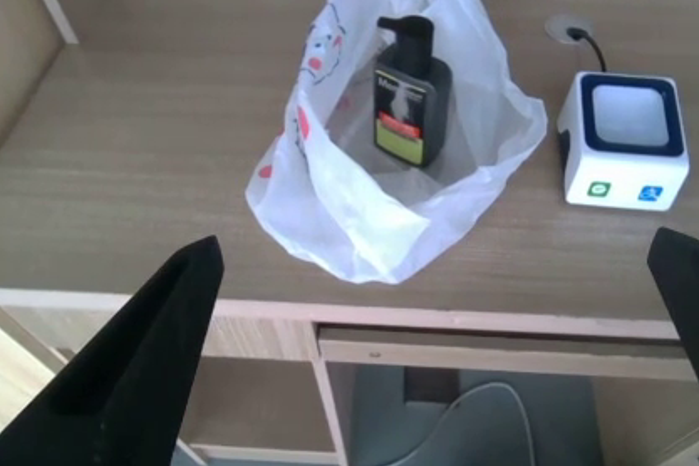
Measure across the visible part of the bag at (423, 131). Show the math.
Physical size ≈ 17.2 cm
Edges: (300, 72), (510, 173)
Apparent size = √((510 - 300)² + (173 - 72)²) = 233 px
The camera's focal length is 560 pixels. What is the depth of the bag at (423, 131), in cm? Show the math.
Depth = focal length × physical size / apparent size = 560 × 17.2 / 233 = 41.3 cm
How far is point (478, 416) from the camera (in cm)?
109.3
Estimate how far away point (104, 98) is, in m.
0.572
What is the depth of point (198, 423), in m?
0.991
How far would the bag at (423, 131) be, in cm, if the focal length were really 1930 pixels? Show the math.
Depth = focal length × physical size / apparent size = 1930 × 17.2 / 233 = 142.5 cm
